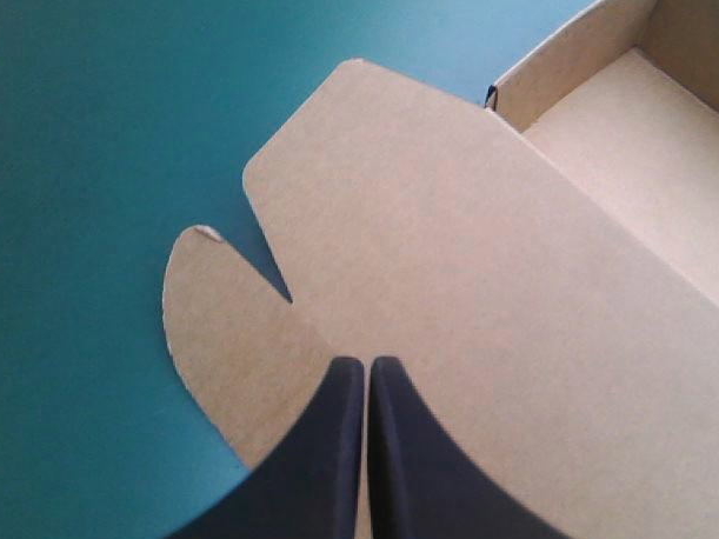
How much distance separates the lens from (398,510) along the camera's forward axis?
71 millimetres

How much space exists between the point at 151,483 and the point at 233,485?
0.178 feet

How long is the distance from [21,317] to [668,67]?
0.54 meters

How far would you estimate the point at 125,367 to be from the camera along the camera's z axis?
1.367ft

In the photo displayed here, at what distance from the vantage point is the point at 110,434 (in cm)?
40.3

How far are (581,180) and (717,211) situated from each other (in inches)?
3.95

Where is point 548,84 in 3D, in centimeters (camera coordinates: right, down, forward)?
(13.9, -13.6, 42.5)

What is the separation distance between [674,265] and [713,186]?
0.08 m

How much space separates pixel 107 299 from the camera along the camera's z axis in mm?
432

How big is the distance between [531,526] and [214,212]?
41.4 cm

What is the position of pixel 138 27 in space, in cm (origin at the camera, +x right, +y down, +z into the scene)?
(-19.4, -21.2, 50.6)

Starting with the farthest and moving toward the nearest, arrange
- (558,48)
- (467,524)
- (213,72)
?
1. (213,72)
2. (558,48)
3. (467,524)

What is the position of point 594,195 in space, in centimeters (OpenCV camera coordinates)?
(18.1, -5.7, 44.8)

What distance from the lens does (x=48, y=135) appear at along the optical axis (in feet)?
1.56

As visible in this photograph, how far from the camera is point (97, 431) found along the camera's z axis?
0.40 m

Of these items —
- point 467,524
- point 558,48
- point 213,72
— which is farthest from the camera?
point 213,72

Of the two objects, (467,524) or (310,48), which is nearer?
(467,524)

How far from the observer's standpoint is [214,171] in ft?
1.52

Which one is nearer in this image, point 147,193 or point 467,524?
point 467,524

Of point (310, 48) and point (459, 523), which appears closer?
point (459, 523)

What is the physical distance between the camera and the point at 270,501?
7.1cm

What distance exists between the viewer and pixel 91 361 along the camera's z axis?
1.372ft
